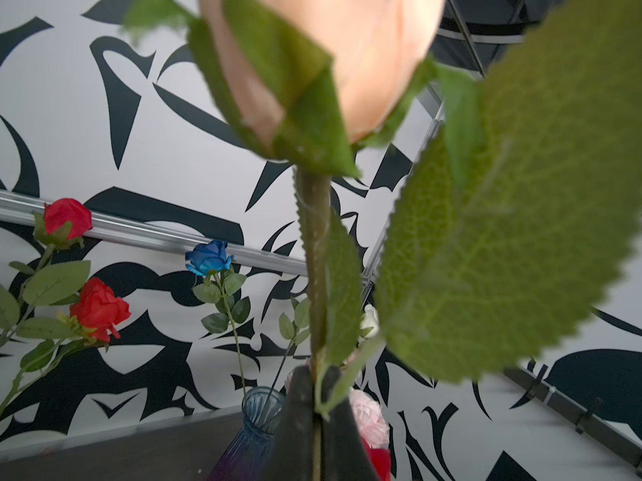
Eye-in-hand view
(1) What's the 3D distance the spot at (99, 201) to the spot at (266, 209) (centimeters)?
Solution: 30.1 cm.
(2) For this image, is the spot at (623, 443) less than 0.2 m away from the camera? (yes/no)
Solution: No.
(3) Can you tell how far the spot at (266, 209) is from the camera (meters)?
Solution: 0.612 m.
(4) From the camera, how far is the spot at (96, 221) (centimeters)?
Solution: 41.0 cm.
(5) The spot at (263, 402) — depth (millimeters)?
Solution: 511 mm.
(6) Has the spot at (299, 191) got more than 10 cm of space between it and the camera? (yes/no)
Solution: No.
